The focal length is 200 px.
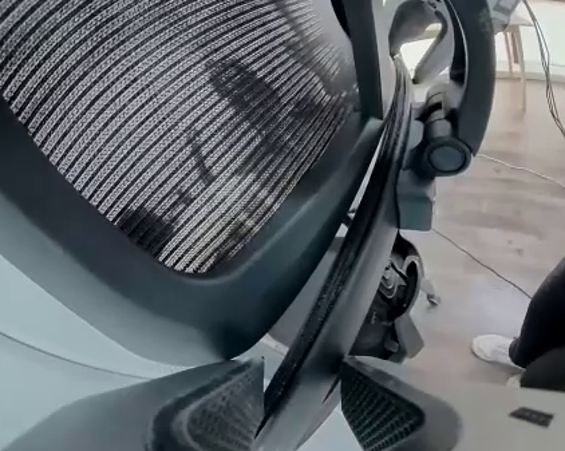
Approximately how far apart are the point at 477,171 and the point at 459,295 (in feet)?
2.922

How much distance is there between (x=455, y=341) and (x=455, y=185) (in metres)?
0.986

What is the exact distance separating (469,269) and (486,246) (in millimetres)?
172

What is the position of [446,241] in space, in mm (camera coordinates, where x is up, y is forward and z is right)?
(-62, 921, 912)

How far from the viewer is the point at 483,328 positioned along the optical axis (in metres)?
0.566

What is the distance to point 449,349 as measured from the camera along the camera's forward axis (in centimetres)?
61.7

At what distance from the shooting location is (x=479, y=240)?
797 millimetres

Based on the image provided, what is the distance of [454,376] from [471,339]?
18.8 centimetres

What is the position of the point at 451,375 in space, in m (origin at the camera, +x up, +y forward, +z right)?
(-0.624, 0.541, 0.725)

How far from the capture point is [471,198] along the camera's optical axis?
37.33 inches

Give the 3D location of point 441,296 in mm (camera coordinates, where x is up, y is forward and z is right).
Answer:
(-331, 783, 786)

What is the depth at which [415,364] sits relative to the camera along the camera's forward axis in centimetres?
66.5

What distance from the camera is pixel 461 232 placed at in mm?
891

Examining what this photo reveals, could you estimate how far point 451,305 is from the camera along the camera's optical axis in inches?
28.53

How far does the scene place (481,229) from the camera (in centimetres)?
82.2

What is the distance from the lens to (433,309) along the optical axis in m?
0.772
